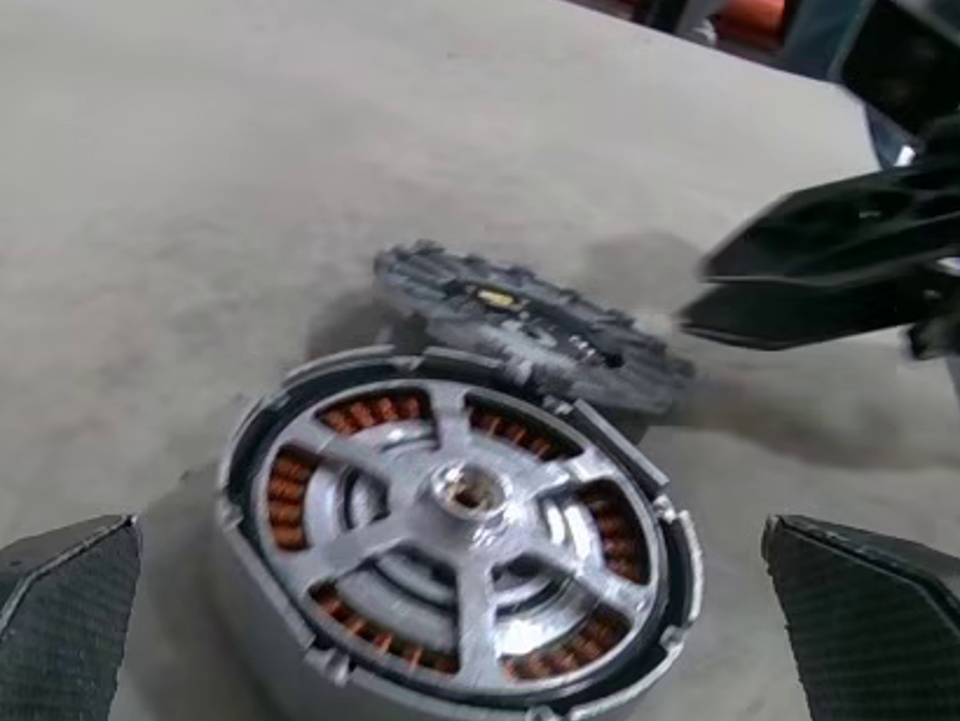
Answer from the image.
Question: the motor housing, width
Report lengths in mm.
Answer: approx. 87 mm

